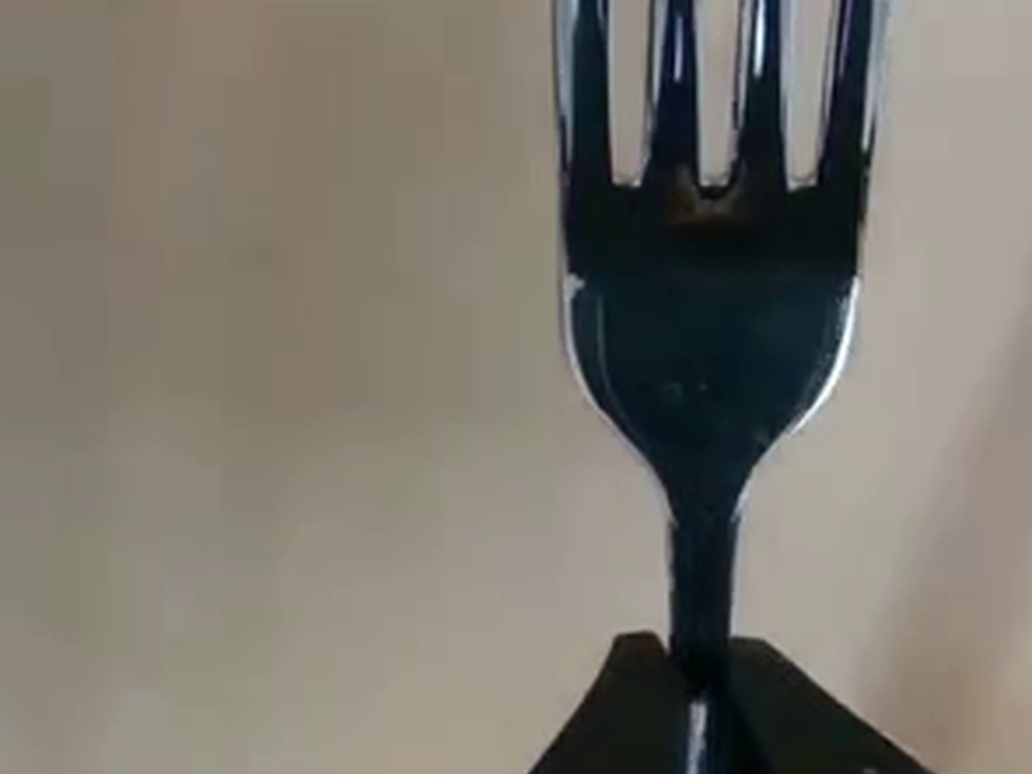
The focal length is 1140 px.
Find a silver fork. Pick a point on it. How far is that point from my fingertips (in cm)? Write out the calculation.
Where the fingertips would meet: pixel (719, 680), depth ≈ 10.9 cm
Silver fork: pixel (708, 250), depth ≈ 9.2 cm
Forward = object depth - fingertip depth = 9.2 - 10.9 = -1.7 cm
Right of the fingertips ≈ -0.3 cm
Down from the fingertips ≈ -3.7 cm
Total distance = √(forward² + right² + down²) = √((-1.7)² + (-0.3)² + (-3.7)²) = 4.1 cm
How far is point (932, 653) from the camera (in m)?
0.181
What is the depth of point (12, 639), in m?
0.110
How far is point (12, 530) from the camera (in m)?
0.105
